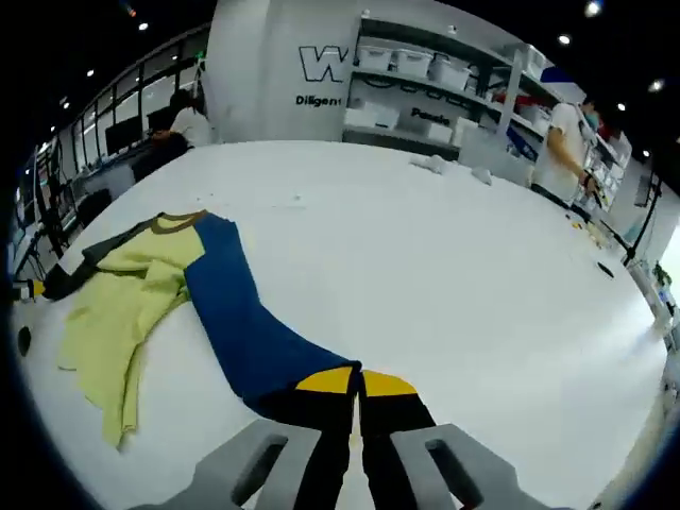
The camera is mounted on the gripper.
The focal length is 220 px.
What's the camera depth reading for point column 295, row 244? A rough figure will do.
=> approx. 30 centimetres
What's the camera depth reading for point column 255, row 253? A rough figure will do.
=> approx. 28 centimetres
What's the camera depth reading for point column 464, row 260? A rough figure will do.
=> approx. 32 centimetres
What's the camera depth reading for point column 202, row 410? A rough figure will do.
=> approx. 13 centimetres
What's the camera depth reading for point column 413, row 272? A rough figure will do.
=> approx. 29 centimetres
What's the camera depth reading for point column 352, row 109? A rough figure will do.
=> approx. 156 centimetres
depth of point column 296, row 281
A rough figure will do.
=> approx. 26 centimetres
